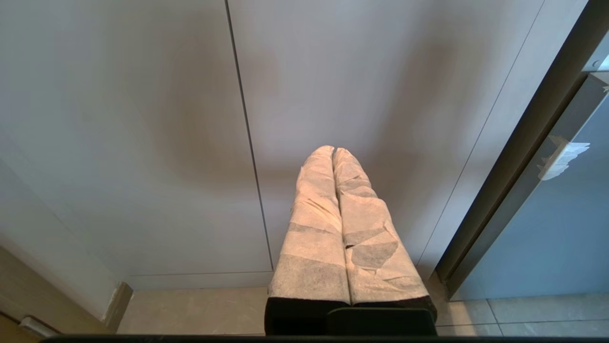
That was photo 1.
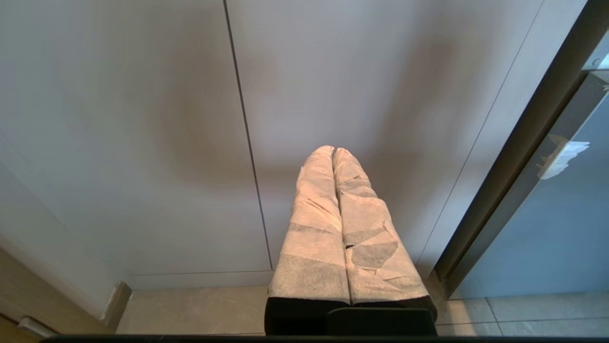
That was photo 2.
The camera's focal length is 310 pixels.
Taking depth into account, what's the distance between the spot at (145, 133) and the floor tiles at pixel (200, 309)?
About 64.5 cm

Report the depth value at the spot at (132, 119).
About 51.7 cm

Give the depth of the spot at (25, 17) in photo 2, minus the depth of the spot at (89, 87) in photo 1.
-7.6 cm

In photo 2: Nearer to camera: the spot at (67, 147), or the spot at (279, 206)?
The spot at (67, 147)

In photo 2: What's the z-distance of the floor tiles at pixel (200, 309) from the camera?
About 95.4 cm

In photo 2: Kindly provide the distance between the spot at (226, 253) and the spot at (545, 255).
About 85.4 cm

